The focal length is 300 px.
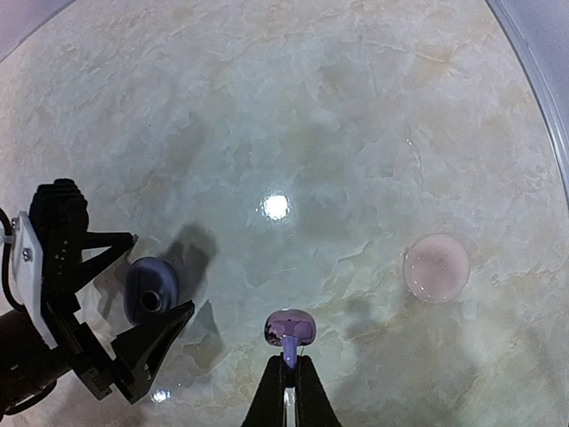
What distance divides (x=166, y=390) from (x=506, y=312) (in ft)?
0.984

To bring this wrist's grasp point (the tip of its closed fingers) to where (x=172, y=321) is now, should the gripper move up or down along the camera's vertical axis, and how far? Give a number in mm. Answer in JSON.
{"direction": "down", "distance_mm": 21}

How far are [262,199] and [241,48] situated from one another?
0.474 feet

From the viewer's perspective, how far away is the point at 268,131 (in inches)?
9.32

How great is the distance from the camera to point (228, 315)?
0.747 feet

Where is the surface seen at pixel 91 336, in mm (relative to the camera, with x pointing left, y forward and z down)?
(141, 175, 90)

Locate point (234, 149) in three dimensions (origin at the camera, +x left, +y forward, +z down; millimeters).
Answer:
(42, 240, -50)

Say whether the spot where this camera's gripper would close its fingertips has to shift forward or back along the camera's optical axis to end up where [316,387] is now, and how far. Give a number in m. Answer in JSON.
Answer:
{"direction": "back", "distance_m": 0.020}

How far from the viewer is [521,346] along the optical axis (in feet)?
0.594

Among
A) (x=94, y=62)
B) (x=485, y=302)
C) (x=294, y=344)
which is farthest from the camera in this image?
(x=94, y=62)

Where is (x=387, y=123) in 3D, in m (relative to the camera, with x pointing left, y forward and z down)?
(-0.079, 0.220, -0.069)

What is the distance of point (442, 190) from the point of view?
20.8 cm

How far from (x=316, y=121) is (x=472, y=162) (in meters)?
0.129

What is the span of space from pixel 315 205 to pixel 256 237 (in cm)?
5.1

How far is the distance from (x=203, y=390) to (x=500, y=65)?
0.393m

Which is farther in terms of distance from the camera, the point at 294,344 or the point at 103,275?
the point at 103,275

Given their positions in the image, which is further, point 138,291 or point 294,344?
point 138,291

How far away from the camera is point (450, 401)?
0.188m

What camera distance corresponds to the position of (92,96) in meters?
0.281

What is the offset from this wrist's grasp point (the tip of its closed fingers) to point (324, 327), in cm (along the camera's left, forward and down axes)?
(-2.8, 12.1, 3.3)

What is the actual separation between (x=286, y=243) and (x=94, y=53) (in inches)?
13.09

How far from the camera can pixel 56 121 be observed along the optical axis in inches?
11.46

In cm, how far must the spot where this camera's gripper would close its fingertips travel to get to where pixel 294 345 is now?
1.3

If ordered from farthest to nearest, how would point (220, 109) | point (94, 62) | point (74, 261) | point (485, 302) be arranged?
point (94, 62), point (220, 109), point (485, 302), point (74, 261)

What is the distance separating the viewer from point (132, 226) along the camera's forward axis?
252 millimetres

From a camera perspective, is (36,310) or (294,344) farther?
(36,310)

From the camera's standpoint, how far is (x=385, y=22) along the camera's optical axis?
229 mm
